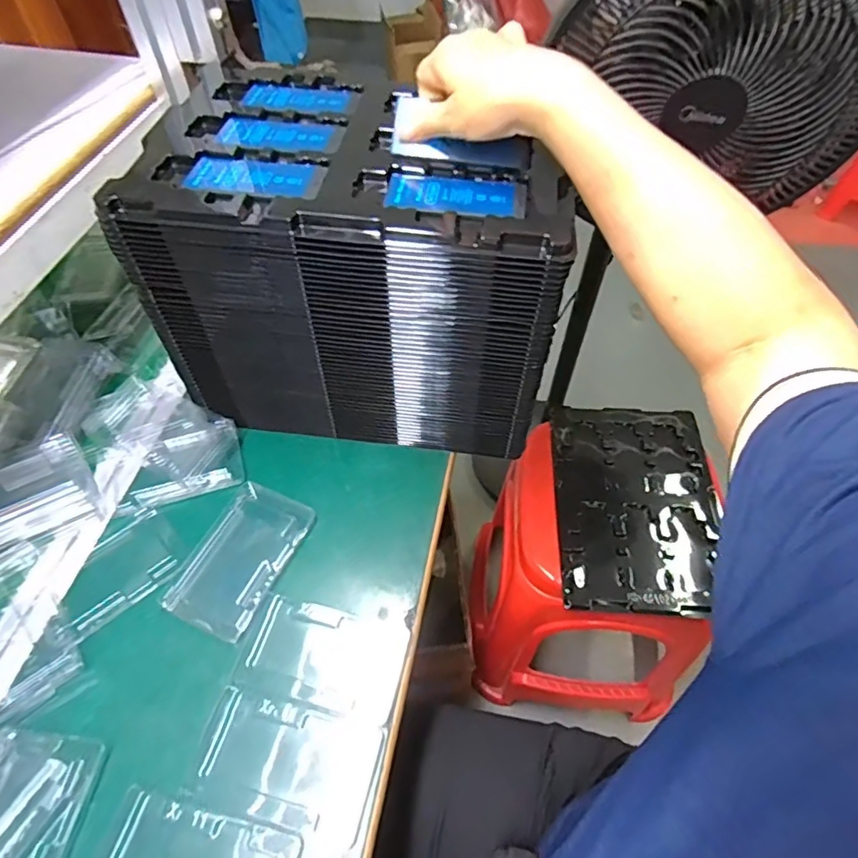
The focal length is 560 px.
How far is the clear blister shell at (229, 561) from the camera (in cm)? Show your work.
Edges: (281, 494), (196, 627)
Actual size: about 13.8 cm
Size in the image = sqrt((281 - 196)^2 + (627 - 494)^2) = 158 px
Distance = focal length * actual size / size in the image = 560 * 13.8 / 158 = 48.9 cm
